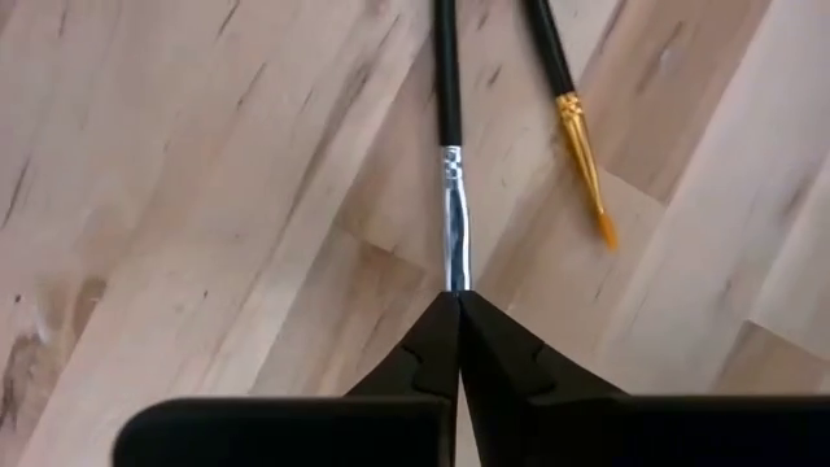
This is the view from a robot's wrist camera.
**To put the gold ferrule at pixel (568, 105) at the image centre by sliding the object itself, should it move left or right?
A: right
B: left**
B

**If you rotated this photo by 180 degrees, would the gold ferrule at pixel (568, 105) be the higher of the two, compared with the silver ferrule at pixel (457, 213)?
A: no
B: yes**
A

